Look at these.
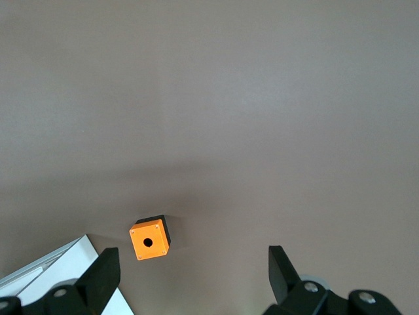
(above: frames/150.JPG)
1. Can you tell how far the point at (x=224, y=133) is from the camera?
Roughly 609 millimeters
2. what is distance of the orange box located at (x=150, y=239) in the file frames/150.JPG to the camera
Roughly 599 millimeters
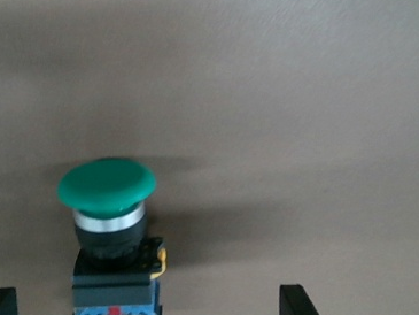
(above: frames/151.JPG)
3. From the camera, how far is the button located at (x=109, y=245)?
Roughly 175 millimeters
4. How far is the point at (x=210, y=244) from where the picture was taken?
Roughly 208 millimeters
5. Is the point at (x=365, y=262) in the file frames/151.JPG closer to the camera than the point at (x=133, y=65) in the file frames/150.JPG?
Yes
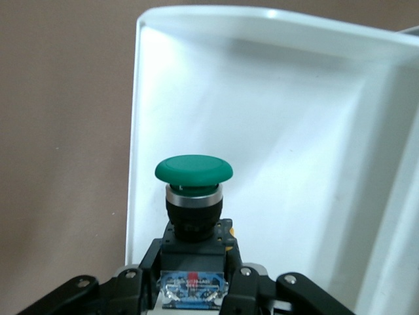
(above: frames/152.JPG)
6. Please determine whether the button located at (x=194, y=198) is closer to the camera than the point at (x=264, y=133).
Yes
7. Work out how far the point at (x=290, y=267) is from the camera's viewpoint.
Roughly 259 millimeters
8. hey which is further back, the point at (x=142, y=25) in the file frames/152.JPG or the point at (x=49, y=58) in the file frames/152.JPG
The point at (x=49, y=58) in the file frames/152.JPG
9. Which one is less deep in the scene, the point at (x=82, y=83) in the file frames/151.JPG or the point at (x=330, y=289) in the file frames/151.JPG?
The point at (x=82, y=83) in the file frames/151.JPG
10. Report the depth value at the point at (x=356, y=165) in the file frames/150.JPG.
Roughly 612 millimeters
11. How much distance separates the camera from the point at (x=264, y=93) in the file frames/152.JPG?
Roughly 210 millimeters
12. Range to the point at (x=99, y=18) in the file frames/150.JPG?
Roughly 578 millimeters
